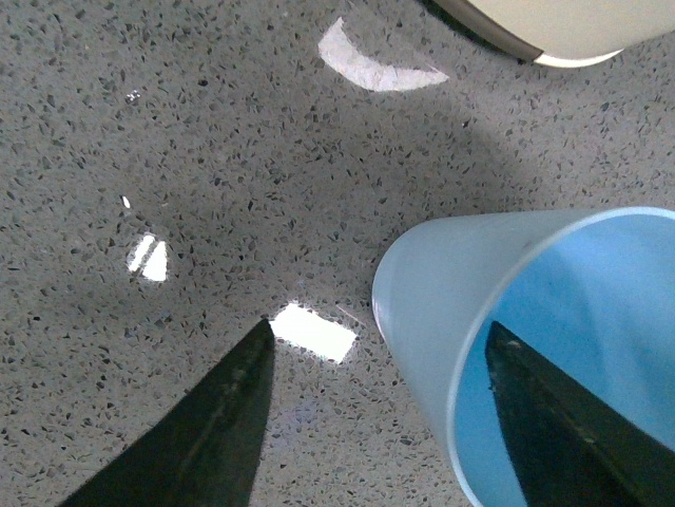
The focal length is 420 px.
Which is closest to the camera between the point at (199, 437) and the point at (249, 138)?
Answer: The point at (199, 437)
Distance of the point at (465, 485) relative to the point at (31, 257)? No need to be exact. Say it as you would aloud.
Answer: Fourteen centimetres
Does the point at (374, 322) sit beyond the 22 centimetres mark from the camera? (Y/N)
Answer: N
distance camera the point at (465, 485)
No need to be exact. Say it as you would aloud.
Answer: Eight centimetres
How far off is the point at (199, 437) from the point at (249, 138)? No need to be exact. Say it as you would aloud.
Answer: Ten centimetres
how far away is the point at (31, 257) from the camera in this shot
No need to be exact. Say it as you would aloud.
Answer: Thirteen centimetres
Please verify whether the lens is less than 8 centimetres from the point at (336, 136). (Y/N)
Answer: N
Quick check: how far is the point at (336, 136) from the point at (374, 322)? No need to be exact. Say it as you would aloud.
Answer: Seven centimetres
